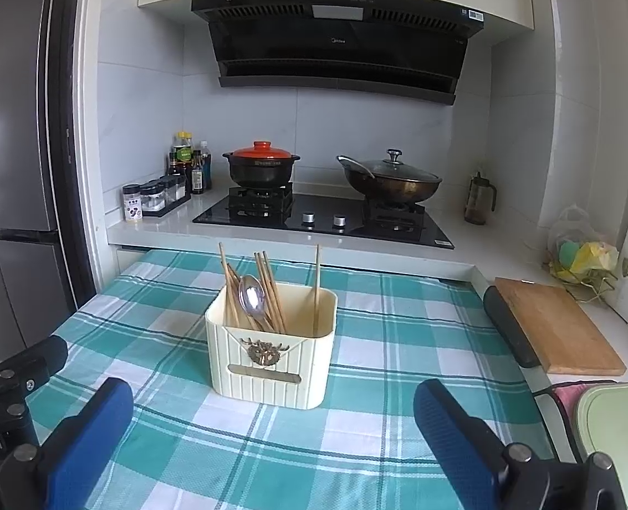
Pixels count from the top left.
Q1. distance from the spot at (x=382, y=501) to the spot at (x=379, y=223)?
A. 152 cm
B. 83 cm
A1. B.

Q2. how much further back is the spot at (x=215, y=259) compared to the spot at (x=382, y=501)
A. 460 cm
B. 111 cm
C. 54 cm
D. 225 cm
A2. C.

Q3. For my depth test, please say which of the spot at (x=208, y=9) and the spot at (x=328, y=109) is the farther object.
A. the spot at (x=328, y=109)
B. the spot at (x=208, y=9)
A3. A.

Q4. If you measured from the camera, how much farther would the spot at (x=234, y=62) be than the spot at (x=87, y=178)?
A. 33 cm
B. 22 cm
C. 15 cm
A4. A.

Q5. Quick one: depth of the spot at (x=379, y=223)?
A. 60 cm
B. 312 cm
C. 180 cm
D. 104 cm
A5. D.

